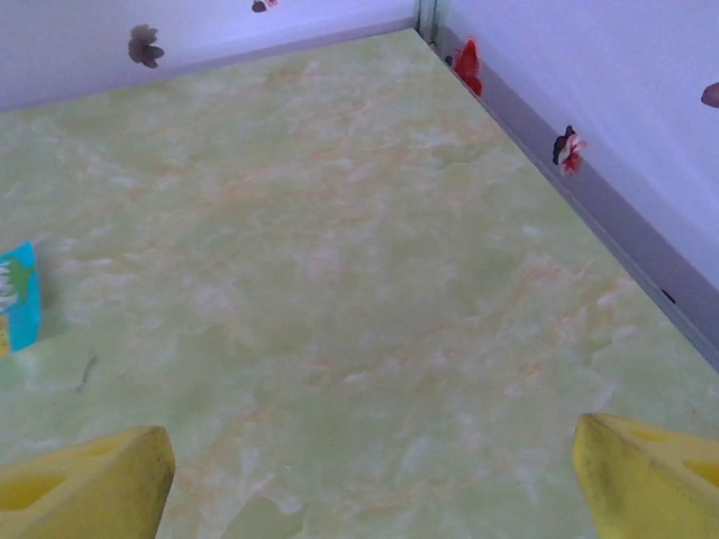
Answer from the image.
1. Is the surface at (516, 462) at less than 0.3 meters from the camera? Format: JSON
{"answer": true}
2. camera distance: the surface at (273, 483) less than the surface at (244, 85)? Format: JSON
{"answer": true}
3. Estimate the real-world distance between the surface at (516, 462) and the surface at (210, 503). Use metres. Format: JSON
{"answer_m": 0.166}
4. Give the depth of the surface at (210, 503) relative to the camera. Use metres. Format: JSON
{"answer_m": 0.227}
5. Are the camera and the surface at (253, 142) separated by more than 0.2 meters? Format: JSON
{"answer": true}
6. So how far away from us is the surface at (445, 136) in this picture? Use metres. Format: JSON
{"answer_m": 0.394}
